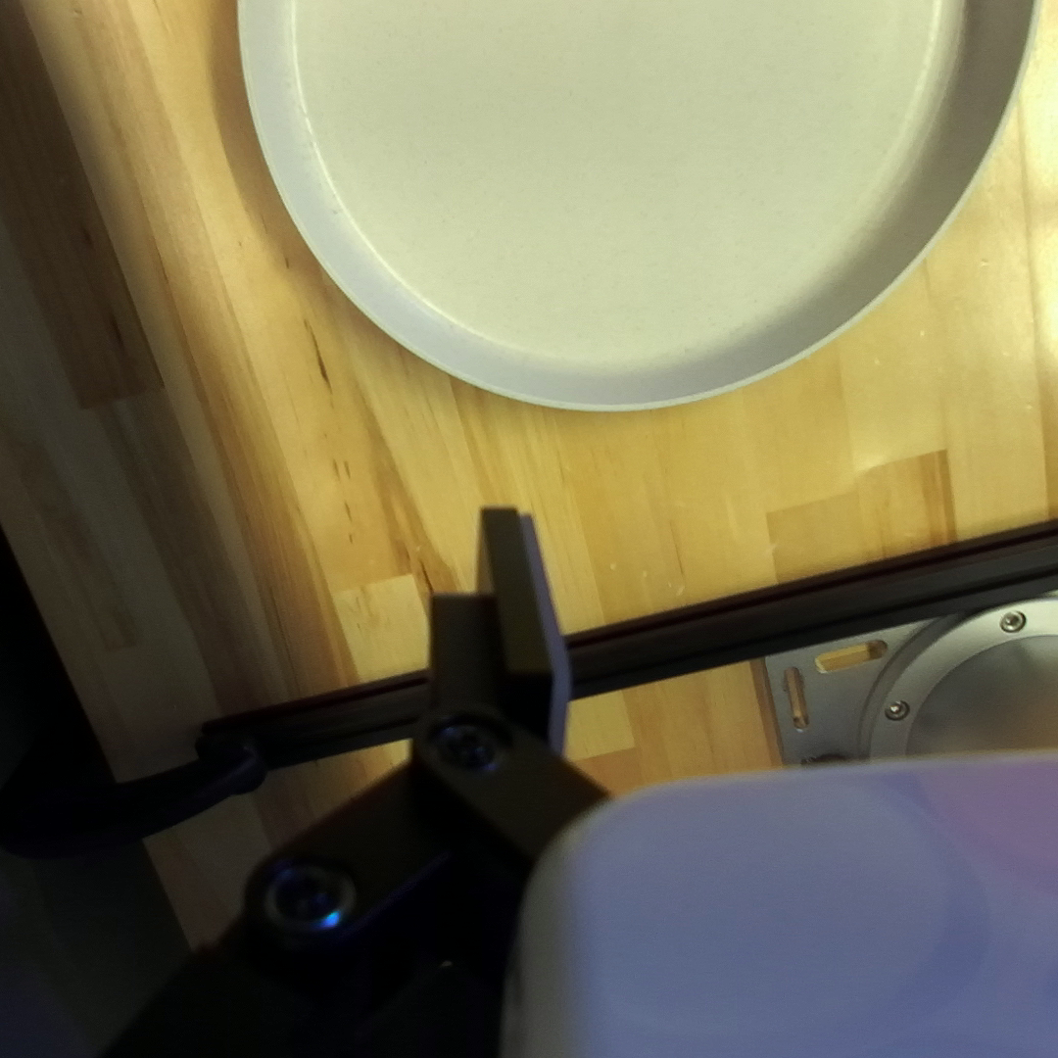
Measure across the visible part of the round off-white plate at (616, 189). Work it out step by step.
Physical size ~ 22.4 cm
Edges: (286, 204), (958, 204)
Apparent size = 958 - 286 = 672 px
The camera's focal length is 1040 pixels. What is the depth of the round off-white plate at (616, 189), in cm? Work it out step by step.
Distance from the camera = focal length * physical size / apparent size = 1040 * 22.4 / 672 = 34.7 cm
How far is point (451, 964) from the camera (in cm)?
10.5
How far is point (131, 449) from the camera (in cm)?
40.5
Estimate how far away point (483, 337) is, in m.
0.380
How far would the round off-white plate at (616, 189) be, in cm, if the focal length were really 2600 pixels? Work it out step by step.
Distance from the camera = focal length * physical size / apparent size = 2600 * 22.4 / 672 = 86.7 cm
